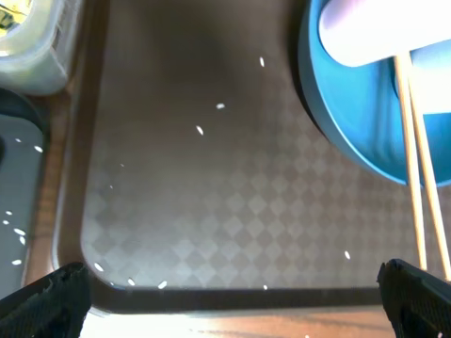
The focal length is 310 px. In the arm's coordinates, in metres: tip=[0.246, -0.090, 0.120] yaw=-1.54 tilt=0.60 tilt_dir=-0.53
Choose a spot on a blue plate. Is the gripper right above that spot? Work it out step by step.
Blue plate: at (348, 92)
Spot straight below the gripper: (169, 224)
Gap right in the picture ≈ 0.150 m
Gap up in the picture ≈ 0.108 m
Picture right, in the arm's axes = (cos(yaw), sin(yaw)) = (cos(-1.54), sin(-1.54)) = (0.031, -1.000)
Picture up, in the arm's axes = (-sin(yaw), cos(yaw)) = (1.000, 0.031)
Move = gap right * picture right + gap up * picture up = 0.150 * (0.031, -1.000) + 0.108 * (1.000, 0.031) = (0.113, -0.147) m
Goal = tip + move = (0.246, -0.090) + (0.113, -0.147) = (0.359, -0.237) m
Distance to move = sqrt(0.113^2 + (-0.147)^2) = 0.185 m
Lined up (within 0.02 m)? 0.185 >= 0.02, so no
